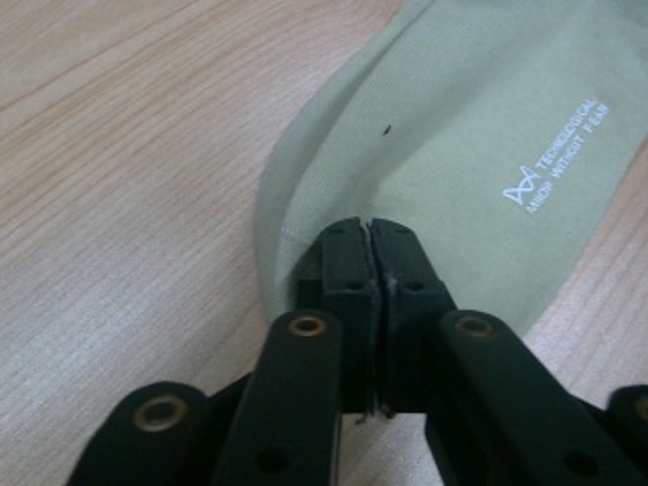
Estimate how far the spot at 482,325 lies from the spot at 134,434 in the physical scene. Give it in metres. The distance is about 0.054 m.
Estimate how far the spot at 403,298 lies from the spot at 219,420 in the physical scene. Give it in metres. The distance is about 0.035 m.
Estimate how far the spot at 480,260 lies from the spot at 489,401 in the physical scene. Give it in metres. The distance is about 0.051 m.
